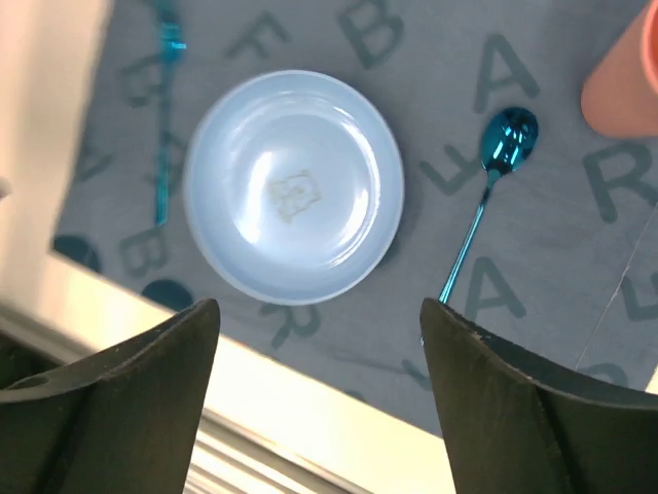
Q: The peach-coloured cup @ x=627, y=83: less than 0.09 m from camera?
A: No
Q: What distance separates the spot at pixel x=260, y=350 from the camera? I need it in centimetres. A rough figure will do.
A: 40 cm
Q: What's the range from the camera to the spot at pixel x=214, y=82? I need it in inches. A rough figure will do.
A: 15 in
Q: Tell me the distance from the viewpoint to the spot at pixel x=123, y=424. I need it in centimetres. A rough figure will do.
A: 8 cm
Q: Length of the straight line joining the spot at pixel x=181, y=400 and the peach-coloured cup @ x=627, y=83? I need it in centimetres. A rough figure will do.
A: 27 cm
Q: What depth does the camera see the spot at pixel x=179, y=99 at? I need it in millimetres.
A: 392 mm
